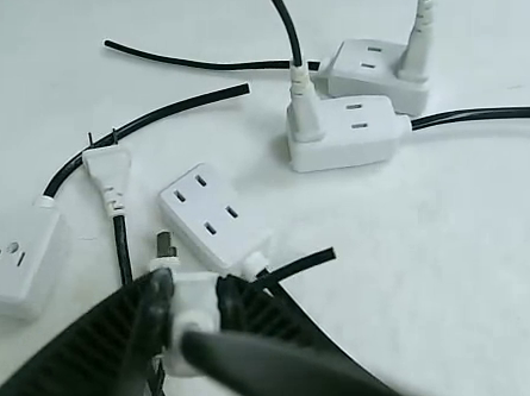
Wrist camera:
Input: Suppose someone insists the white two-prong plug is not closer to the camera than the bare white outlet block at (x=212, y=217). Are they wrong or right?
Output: wrong
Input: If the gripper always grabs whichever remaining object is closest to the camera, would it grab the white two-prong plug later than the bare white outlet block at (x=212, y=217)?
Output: no
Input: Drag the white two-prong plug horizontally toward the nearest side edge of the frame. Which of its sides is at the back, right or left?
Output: right
